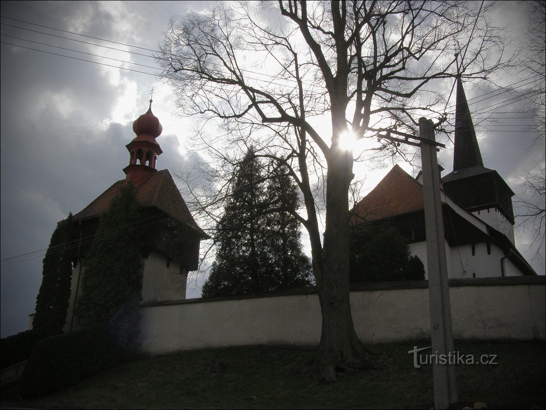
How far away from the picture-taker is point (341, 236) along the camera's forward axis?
1107 cm

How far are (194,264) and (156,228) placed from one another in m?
4.39

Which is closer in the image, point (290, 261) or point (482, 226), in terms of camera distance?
point (290, 261)

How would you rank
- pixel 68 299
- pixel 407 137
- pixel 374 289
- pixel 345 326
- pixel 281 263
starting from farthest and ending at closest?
1. pixel 68 299
2. pixel 281 263
3. pixel 374 289
4. pixel 345 326
5. pixel 407 137

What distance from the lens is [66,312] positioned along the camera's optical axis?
19531mm

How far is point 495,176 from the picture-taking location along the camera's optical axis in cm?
2983

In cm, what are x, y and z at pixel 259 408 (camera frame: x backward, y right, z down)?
(-838, -27, 394)

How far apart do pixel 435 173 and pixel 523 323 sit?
5510 millimetres

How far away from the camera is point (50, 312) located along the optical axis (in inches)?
751

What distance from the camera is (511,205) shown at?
111 feet

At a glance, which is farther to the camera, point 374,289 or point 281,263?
point 281,263

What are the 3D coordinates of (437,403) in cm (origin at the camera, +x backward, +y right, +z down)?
(-659, 250, 302)

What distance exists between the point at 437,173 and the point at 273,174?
6415 mm

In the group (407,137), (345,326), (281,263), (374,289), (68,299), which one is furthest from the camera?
(68,299)

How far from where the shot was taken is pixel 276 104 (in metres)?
12.1

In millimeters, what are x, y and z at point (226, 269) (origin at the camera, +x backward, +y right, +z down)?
(-16219, -1745, 2425)

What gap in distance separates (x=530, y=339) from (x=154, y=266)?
14.8 meters

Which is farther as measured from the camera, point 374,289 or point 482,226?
point 482,226

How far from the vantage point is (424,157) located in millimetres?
7922

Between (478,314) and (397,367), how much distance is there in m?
3.00

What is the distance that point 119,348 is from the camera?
16.0 m

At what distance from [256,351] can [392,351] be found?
4.19m

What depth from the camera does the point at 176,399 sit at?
9992 mm
